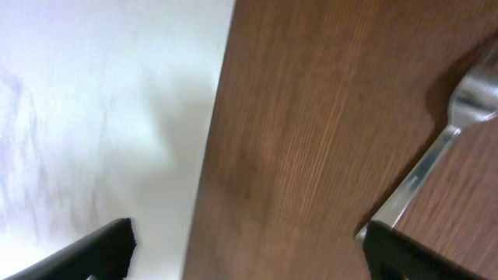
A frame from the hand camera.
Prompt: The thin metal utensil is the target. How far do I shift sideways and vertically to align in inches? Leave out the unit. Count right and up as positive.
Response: 5.9, 0.8

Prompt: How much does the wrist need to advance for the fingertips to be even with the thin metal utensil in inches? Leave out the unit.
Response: 3.5

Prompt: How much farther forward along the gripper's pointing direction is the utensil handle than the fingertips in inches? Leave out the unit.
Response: 3.5

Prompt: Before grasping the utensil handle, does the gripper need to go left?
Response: No

